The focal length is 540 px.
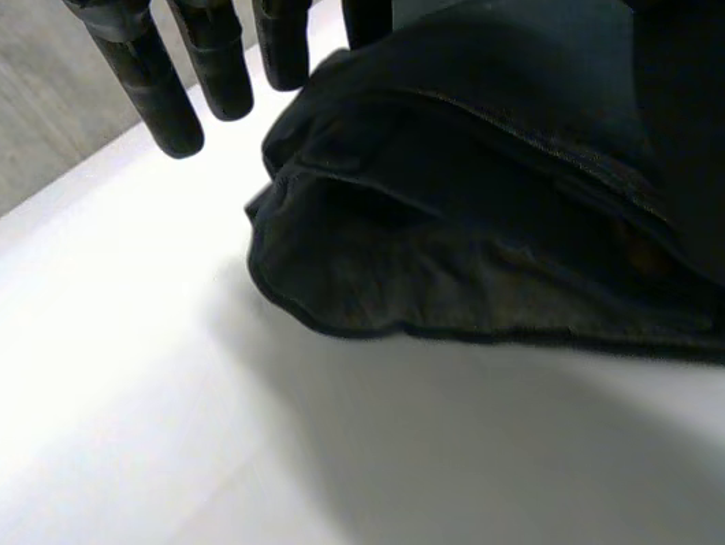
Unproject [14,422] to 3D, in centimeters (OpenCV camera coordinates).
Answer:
(-13.6, 5.8, 21.4)

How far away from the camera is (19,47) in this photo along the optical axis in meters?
0.529

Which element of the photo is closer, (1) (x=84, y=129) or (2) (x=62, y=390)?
(2) (x=62, y=390)

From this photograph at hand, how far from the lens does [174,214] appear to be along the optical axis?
0.996 feet

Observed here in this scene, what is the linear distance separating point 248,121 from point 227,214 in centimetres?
13.8

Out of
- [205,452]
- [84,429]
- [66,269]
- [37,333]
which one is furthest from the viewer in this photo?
[66,269]

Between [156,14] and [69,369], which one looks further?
[156,14]

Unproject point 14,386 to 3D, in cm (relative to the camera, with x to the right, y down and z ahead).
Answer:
(-14.9, 4.9, 23.5)

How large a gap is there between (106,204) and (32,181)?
0.245 m

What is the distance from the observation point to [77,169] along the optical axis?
22.22 inches

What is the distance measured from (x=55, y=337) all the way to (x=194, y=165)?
14.9 centimetres

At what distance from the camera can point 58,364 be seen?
232mm

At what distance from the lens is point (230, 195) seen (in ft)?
0.937

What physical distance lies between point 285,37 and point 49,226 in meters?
0.351

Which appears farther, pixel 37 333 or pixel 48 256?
pixel 48 256

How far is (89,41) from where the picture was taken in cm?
56.0

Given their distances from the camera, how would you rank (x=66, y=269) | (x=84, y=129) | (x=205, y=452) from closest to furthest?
(x=205, y=452) < (x=66, y=269) < (x=84, y=129)

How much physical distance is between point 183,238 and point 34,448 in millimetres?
112

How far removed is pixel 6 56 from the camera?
20.72 inches

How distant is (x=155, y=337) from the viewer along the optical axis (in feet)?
0.696

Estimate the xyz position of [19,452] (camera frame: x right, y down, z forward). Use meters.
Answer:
(-0.124, 0.065, 0.198)

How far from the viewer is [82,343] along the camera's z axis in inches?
9.31

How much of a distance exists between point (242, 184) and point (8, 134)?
1.297ft
